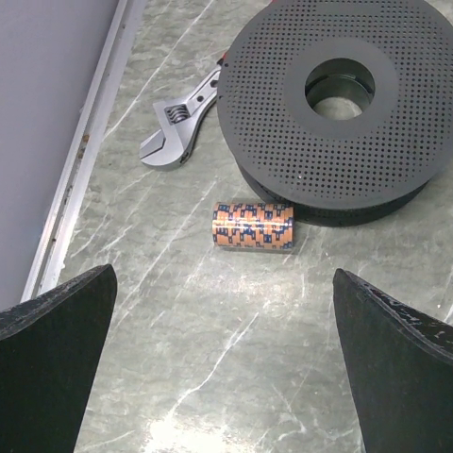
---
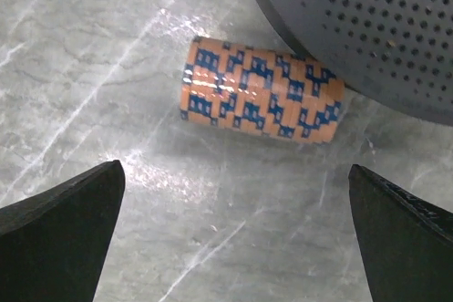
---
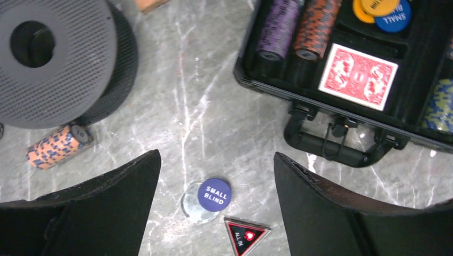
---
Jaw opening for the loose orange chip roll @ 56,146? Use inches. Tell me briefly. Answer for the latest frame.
Approximately 1.7in.
